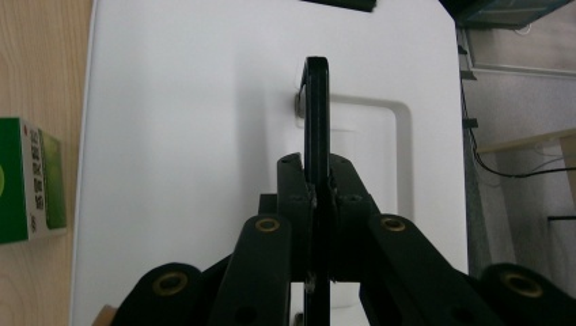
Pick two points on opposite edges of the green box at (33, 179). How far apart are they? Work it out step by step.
True size ≈ 8.3 cm
Opposite edges: (33, 125), (33, 238)
Size in pixels = 238 − 125 = 113 px
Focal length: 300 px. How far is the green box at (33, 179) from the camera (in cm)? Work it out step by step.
Distance from the camera = focal length × true size / size in pixels = 300 × 8.3 / 113 = 22.0 cm
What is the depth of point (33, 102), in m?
0.27
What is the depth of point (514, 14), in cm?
140.2
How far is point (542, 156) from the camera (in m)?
1.58
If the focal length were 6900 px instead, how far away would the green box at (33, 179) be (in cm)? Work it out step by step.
Distance from the camera = focal length × true size / size in pixels = 6900 × 8.3 / 113 = 506.8 cm
